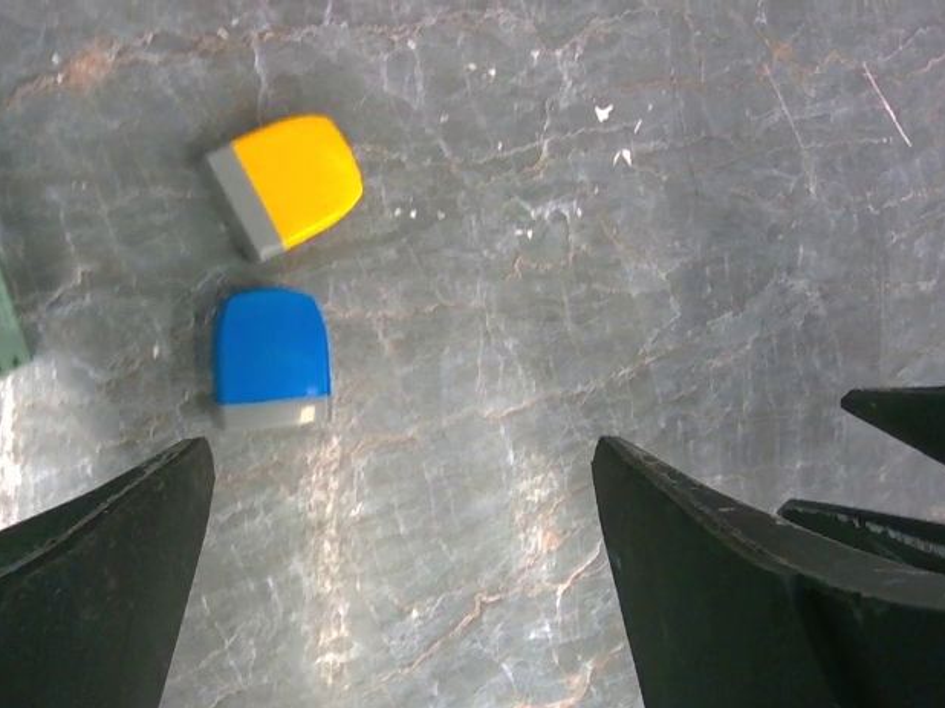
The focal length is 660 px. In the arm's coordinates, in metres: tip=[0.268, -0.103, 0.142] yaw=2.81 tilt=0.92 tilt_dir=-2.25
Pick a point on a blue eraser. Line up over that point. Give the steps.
Blue eraser: at (272, 335)
Going straight down, the gripper lands at: (287, 409)
Gap right in the picture ≈ -0.005 m
Gap up in the picture ≈ 0.028 m
Picture right, in the arm's axes = (cos(yaw), sin(yaw)) = (cos(2.81), sin(2.81)) = (-0.946, 0.326)
Picture up, in the arm's axes = (-sin(yaw), cos(yaw)) = (-0.326, -0.946)
Move = gap right * picture right + gap up * picture up = -0.005 * (-0.946, 0.326) + 0.028 * (-0.326, -0.946) = (-0.004, -0.028) m
Goal = tip + move = (0.268, -0.103) + (-0.004, -0.028) = (0.264, -0.131) m
Distance to move = sqrt((-0.004)^2 + (-0.028)^2) = 0.028 m
Lined up before moving (within 0.02 m)? 0.028 >= 0.02, so no
